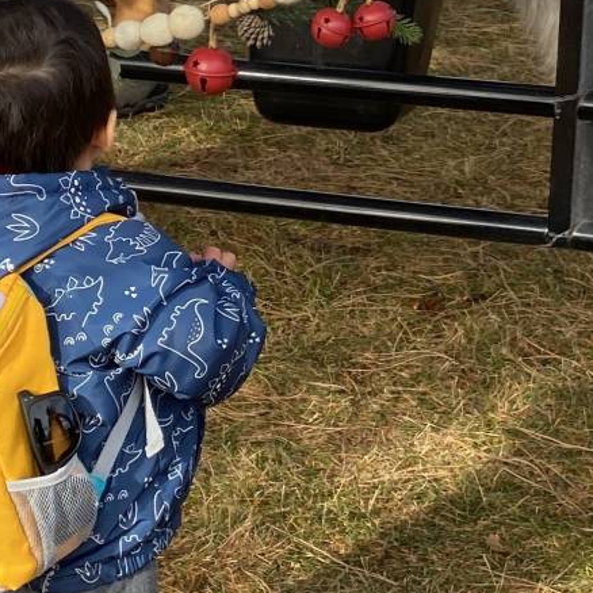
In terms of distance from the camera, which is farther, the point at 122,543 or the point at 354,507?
the point at 354,507

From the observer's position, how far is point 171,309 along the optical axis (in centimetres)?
185

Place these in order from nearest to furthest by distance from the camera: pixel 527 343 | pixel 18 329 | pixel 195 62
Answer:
pixel 18 329 < pixel 195 62 < pixel 527 343

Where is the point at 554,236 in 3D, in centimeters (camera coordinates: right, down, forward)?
(44, -10, 286)

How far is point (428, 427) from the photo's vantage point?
317cm

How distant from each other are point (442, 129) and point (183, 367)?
10.5ft

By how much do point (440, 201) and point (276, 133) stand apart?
695mm

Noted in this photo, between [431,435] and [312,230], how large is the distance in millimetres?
1117

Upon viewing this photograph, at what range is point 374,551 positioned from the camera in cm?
277

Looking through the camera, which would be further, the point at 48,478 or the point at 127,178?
the point at 127,178

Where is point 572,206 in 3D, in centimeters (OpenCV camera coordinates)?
(47, -15, 286)

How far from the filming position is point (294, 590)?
8.75ft

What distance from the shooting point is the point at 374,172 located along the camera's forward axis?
4.59 m

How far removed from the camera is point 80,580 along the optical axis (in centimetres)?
194

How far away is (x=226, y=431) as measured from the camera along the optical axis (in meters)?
3.15

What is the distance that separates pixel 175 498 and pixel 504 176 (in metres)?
2.71

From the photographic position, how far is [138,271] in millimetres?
1857

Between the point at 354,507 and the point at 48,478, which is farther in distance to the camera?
the point at 354,507

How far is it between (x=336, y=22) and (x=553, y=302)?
1.32m

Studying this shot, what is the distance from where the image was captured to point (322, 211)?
291cm

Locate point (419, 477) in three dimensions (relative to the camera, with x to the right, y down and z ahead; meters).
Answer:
(0.22, 0.32, 2.99)

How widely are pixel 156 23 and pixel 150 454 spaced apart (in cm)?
94

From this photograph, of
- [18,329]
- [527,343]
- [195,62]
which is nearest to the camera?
[18,329]
